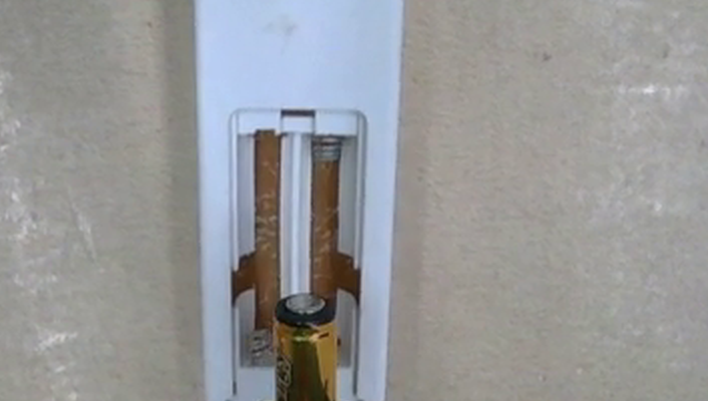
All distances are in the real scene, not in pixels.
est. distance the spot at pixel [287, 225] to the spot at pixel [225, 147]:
2.0 centimetres.
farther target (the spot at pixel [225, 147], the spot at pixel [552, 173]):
The spot at pixel [552, 173].
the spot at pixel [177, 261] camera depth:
18.0 centimetres.
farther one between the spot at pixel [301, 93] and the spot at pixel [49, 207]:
The spot at pixel [49, 207].
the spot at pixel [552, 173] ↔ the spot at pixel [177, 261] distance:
7.9 centimetres.
